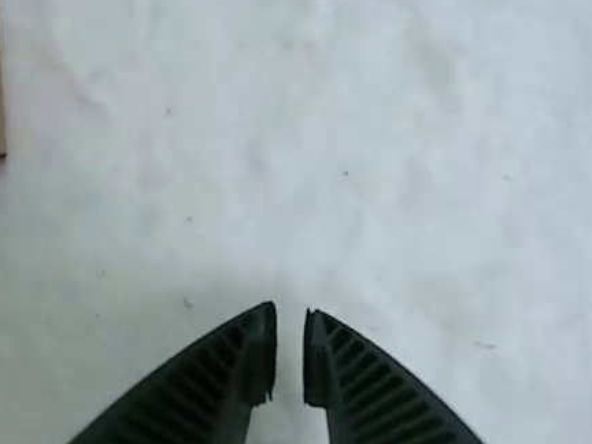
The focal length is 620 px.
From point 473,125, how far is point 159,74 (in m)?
0.084

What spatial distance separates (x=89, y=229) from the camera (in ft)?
0.529

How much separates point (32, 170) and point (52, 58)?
0.031 meters

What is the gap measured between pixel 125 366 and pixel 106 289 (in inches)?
0.79

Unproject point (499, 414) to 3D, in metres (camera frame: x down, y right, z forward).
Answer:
(0.048, 0.050, 0.149)

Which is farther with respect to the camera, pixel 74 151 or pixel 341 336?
pixel 74 151

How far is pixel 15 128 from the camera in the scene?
167mm

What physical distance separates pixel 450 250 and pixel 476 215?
0.011 meters

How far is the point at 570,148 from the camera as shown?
0.524 feet

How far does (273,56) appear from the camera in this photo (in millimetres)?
167

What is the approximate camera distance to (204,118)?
0.165 metres

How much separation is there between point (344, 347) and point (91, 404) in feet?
0.237

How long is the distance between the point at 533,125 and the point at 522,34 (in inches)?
0.98

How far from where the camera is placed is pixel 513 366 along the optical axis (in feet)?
0.494

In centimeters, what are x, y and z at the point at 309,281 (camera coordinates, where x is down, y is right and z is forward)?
(1.5, 0.3, 15.6)

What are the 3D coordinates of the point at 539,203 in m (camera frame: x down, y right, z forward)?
(-0.005, 0.062, 0.158)

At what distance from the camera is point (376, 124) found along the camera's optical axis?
16.3 cm

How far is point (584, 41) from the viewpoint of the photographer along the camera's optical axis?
6.48 inches

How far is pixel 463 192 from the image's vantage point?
159 mm

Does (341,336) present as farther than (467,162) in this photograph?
No

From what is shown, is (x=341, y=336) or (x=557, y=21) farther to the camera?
(x=557, y=21)
